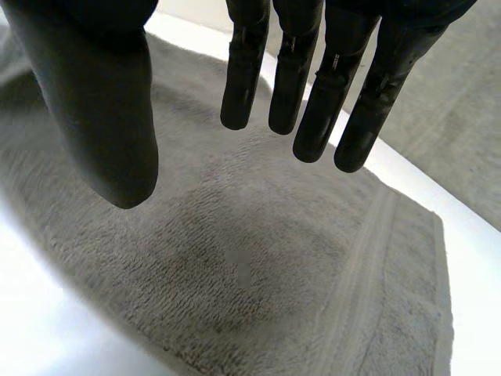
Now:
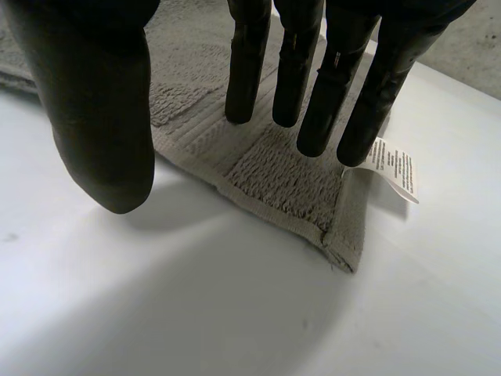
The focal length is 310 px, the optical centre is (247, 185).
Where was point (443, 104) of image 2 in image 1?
[486, 268]
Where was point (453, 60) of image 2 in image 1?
[494, 208]
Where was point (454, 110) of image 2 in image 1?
[497, 278]
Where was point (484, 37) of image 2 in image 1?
out of view
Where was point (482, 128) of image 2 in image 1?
out of view
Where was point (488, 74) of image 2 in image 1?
out of view
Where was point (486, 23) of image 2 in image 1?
out of view
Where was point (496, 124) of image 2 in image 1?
out of view
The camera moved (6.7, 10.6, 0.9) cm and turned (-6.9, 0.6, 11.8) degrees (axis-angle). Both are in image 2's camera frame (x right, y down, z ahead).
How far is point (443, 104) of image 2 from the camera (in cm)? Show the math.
Match in image 1: (486, 268)
Lens distortion: small
Without the rotation = (486, 268) rotated by (6.9, -0.6, -11.8) degrees = (485, 180)
Shift in y = 180 - 104 = 76 px
Pixels from centre = 180 - 185 = -5 px
Depth = (focal length · move down - pixels from centre · move ahead) / shift = (310 · 10.6 - (-5) · 0.9) / 76 = (3286 - (-4.5)) / 76 = 3290.5 / 76 = 43.3 cm
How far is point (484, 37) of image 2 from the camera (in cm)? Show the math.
Match in image 1: out of view, so can't triangulate
Depth ≈ 50.4 cm
